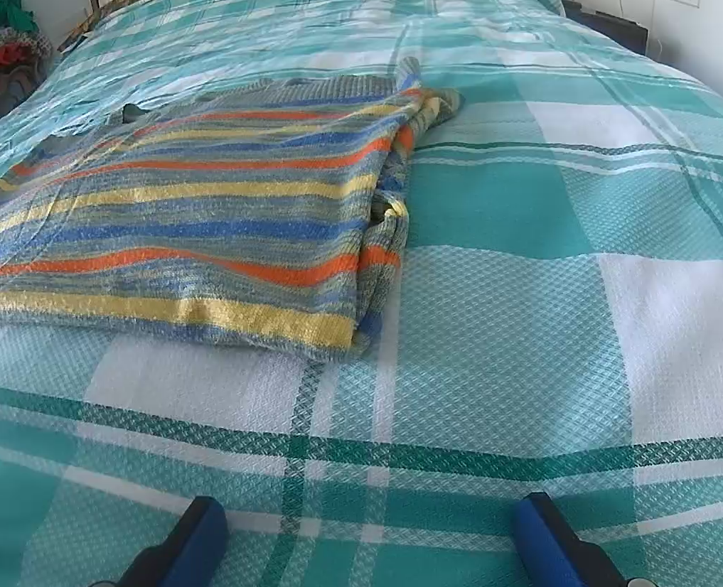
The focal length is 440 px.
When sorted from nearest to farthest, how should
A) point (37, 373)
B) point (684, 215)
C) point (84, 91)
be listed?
point (37, 373), point (684, 215), point (84, 91)

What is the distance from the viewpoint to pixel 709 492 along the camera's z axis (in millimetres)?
79

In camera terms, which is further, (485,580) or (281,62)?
(281,62)

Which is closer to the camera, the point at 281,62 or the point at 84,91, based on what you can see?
the point at 281,62

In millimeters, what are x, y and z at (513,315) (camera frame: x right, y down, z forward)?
(46, 6, 127)

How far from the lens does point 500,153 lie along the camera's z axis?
0.684 feet

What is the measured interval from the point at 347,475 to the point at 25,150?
0.59m

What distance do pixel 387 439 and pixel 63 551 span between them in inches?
3.75

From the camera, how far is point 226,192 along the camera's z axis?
0.654 ft

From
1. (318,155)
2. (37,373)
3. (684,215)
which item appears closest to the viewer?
(37,373)

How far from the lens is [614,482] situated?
0.09 metres

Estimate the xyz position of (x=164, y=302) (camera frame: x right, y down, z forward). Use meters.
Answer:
(-0.070, 0.001, 0.145)

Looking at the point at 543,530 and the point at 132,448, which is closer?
the point at 543,530

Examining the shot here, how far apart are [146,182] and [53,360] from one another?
0.12 metres

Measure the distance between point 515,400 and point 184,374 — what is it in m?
0.09

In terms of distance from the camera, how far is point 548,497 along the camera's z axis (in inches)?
3.31

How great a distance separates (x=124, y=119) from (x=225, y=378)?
362 millimetres

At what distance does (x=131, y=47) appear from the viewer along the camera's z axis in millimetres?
1123

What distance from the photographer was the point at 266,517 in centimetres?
9.1

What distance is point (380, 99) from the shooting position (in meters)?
0.27

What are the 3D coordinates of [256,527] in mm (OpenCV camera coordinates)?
(-25, 53, 89)

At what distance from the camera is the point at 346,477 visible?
0.317ft

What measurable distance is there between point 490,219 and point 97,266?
16.8 cm
